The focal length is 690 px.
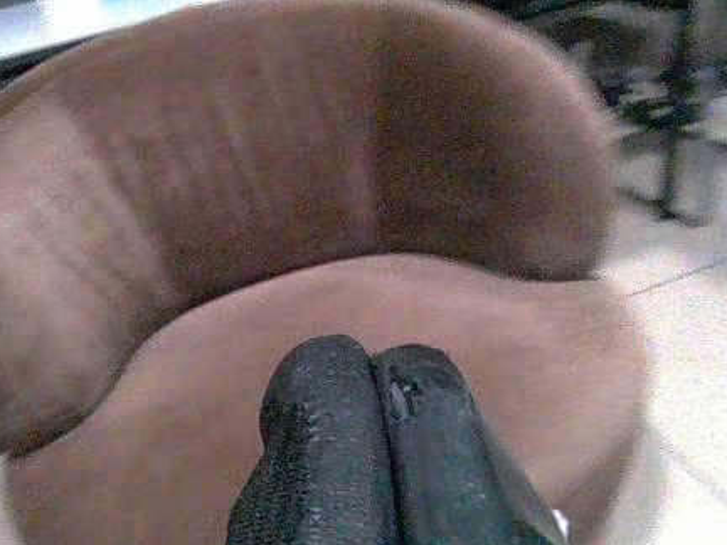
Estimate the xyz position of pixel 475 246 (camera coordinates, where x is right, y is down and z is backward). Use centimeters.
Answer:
(14.9, -3.3, -94.2)

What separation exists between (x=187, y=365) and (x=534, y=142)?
502mm

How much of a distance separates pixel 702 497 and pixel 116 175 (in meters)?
0.942

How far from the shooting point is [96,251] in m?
0.842

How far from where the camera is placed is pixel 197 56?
93.0 cm

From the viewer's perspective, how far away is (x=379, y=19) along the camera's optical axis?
3.126 feet

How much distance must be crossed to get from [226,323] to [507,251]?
0.379 m

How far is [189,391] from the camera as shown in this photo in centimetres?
77.0

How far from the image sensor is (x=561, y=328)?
815mm

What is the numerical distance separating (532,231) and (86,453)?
0.599m

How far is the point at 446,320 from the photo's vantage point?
831 millimetres

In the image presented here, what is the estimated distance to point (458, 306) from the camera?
85.9cm

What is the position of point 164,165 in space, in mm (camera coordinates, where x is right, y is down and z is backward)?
(-263, -140, -902)

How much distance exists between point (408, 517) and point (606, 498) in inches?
29.30

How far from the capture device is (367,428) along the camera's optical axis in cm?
7.0

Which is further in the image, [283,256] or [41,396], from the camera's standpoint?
[283,256]

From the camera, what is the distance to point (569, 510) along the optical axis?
2.184 feet

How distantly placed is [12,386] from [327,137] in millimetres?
511

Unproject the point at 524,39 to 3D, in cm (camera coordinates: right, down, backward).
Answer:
(20.3, -29.5, -91.3)

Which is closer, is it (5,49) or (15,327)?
(15,327)

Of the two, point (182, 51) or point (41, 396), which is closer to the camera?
point (41, 396)
